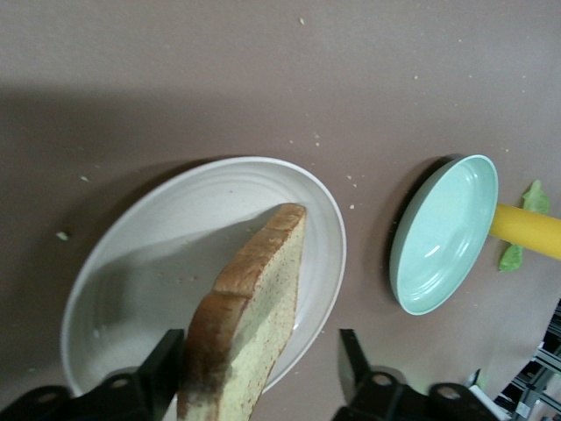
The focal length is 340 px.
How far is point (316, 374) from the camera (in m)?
0.366
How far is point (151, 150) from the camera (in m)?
0.186
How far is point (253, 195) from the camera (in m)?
0.228
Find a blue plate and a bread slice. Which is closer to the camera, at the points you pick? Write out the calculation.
Blue plate: at (444, 224), depth ≈ 42.3 cm
Bread slice: at (242, 324), depth ≈ 14.1 cm
Comparison: 14.1 < 42.3
Closer to the camera: bread slice
